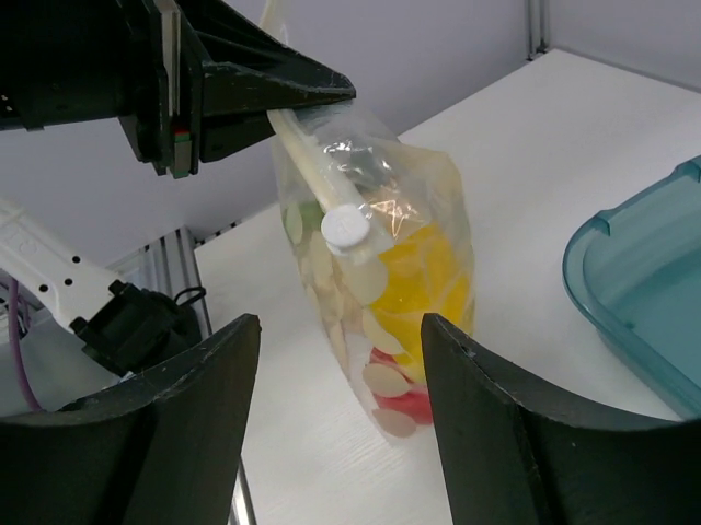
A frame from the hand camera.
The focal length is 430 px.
- Looking at this photo, would you say the point at (575, 161) is nearer to the camera than the point at (331, 475)?
- no
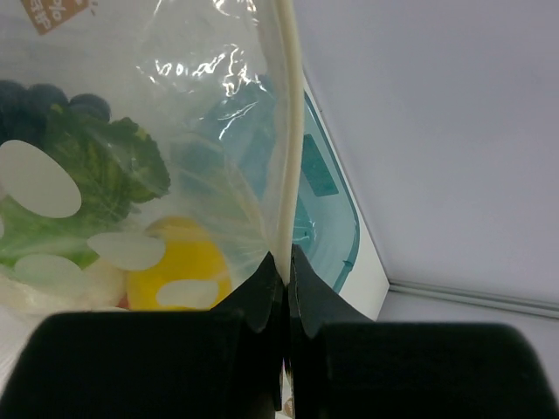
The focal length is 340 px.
- Looking at this photo, would you say the green-leaved cauliflower at (109, 170) is nearer to the camera than the point at (540, 241)?
- yes
